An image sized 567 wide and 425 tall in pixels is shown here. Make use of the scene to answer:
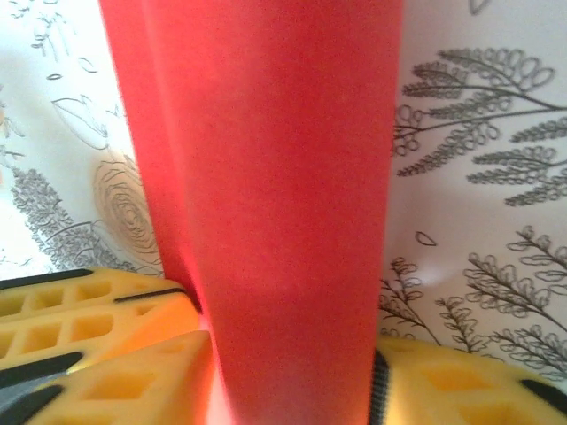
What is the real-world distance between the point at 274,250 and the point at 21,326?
8.0 centimetres

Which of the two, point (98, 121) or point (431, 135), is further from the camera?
point (98, 121)

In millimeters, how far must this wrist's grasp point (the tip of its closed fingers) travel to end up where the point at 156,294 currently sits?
48

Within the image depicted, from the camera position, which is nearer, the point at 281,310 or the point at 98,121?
the point at 281,310

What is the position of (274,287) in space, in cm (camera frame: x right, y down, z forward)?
(-0.2, 1.5, 7.1)

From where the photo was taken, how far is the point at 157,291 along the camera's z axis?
11.3 centimetres

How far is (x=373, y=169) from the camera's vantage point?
6.2cm

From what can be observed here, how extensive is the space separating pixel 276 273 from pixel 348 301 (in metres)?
0.02

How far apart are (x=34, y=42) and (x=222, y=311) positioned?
100 mm

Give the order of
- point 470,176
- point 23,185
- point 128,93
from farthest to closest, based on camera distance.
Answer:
point 23,185 > point 128,93 > point 470,176

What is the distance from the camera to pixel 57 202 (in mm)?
142

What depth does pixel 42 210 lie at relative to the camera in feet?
0.50

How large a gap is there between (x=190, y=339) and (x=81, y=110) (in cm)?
7.9

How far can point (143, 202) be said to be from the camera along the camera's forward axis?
0.367 feet

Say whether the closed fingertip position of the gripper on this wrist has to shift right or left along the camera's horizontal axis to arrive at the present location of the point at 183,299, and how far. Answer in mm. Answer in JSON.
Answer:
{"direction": "left", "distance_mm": 34}

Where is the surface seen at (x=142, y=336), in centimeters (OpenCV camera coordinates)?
(-4.1, 3.5, 9.7)

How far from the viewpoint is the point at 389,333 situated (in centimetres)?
8.4

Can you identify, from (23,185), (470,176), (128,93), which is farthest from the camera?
(23,185)

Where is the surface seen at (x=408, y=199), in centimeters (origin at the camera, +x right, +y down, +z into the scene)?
(2.4, -0.2, 6.8)

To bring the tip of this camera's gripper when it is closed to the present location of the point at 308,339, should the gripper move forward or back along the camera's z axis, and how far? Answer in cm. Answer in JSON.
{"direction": "back", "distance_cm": 1.8}

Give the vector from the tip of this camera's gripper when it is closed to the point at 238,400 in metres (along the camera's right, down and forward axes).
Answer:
(-0.014, 0.013, -0.004)

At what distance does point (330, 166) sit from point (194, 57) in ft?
0.10

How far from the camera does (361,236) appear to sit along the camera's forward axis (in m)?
0.07

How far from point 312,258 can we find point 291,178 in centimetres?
1.7

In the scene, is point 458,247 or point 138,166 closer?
point 458,247

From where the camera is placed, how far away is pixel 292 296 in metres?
0.07

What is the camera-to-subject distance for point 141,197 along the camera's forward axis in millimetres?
111
